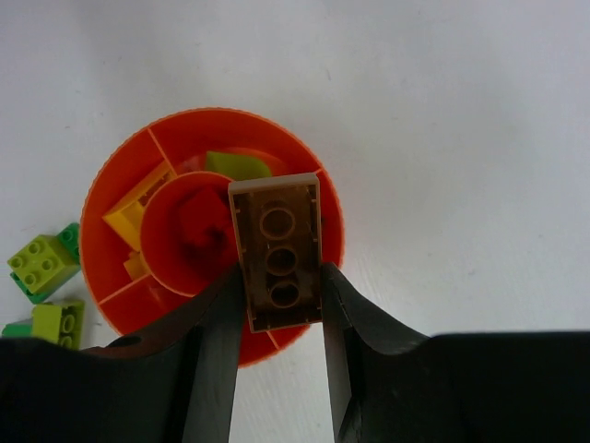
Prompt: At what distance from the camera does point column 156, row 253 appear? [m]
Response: Along the camera's viewing axis, point column 156, row 253 is 0.187 m out.

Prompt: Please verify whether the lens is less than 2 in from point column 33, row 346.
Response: yes

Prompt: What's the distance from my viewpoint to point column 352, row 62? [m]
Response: Measured from the camera, point column 352, row 62 is 0.311 m away.

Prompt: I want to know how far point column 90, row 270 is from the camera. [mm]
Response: In this image, the depth of point column 90, row 270 is roughly 205 mm.

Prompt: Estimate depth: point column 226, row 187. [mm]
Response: From the viewpoint of this photo, point column 226, row 187 is 199 mm away.

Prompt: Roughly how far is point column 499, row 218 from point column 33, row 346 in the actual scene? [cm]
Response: The 3D distance between point column 499, row 218 and point column 33, row 346 comes to 33.1 cm.

